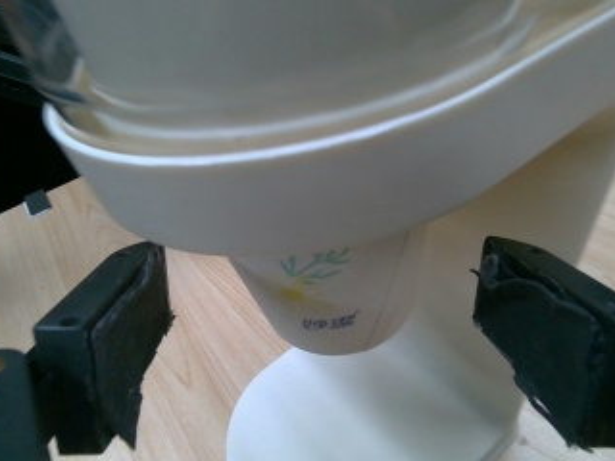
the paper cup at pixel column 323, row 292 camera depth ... 0.10 m
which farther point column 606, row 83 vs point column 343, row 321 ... point column 343, row 321
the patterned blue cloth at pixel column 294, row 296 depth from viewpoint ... not found
